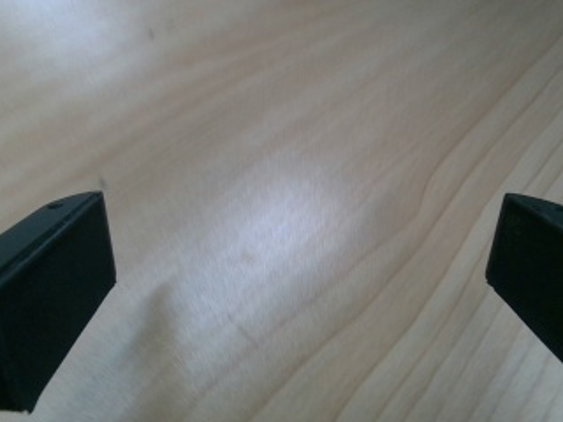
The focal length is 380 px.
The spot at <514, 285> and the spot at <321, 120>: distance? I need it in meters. 0.097 m
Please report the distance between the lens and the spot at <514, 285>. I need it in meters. 0.083 m
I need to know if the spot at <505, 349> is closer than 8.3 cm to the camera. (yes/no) no
